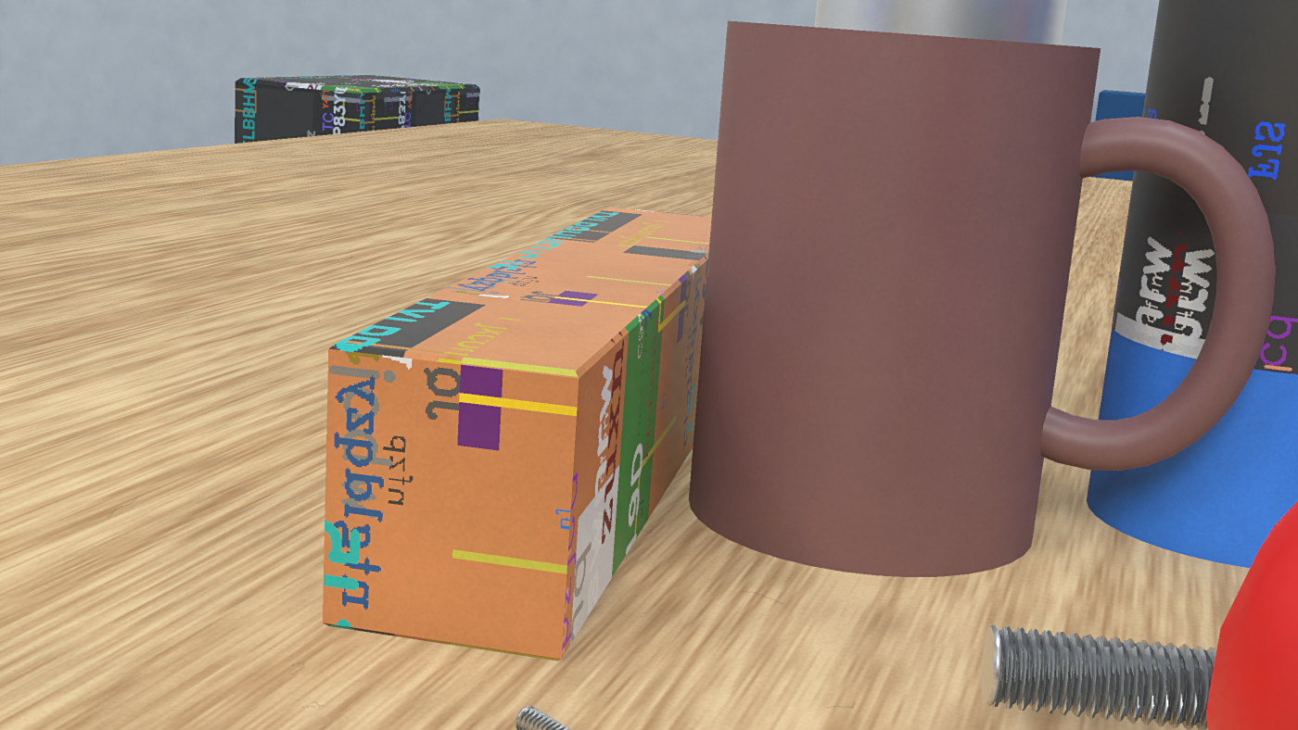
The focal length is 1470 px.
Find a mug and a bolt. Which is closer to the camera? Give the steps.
Mug: pixel (926, 295), depth ≈ 26.2 cm
Bolt: pixel (1097, 676), depth ≈ 20.5 cm
Depths: 20.5 < 26.2
Answer: bolt
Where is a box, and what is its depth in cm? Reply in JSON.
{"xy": [514, 436], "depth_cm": 22.1}
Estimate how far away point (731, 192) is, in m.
0.280
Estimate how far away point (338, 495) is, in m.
0.229
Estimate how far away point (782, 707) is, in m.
0.218
